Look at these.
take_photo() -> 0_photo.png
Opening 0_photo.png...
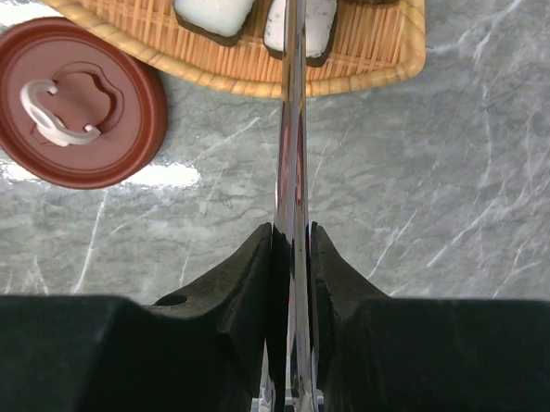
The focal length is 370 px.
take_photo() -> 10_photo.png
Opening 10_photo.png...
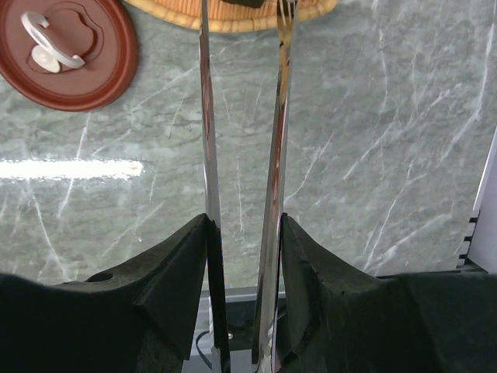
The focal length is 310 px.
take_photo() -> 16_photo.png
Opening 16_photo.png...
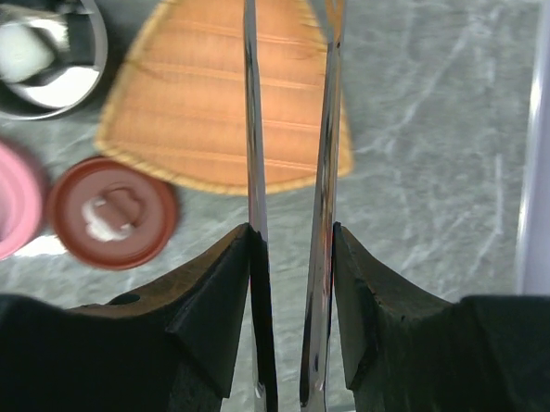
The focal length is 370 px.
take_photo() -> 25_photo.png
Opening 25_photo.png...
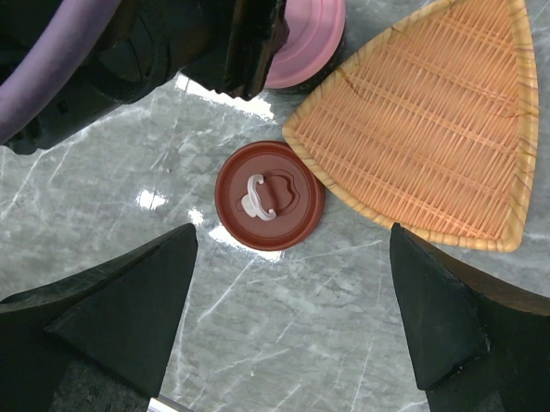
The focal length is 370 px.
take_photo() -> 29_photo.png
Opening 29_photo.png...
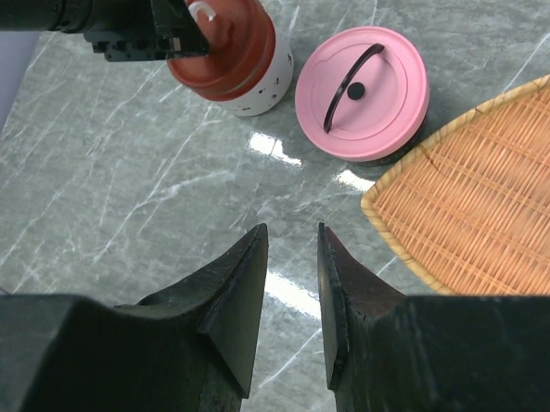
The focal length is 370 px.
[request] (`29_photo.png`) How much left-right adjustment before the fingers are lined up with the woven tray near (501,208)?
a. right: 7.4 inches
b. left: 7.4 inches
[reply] a.
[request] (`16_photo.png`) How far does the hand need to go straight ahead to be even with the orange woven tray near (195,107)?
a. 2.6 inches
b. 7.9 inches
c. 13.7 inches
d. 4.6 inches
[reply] b.
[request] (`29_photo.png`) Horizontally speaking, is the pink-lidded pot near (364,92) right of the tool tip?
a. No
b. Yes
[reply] b.
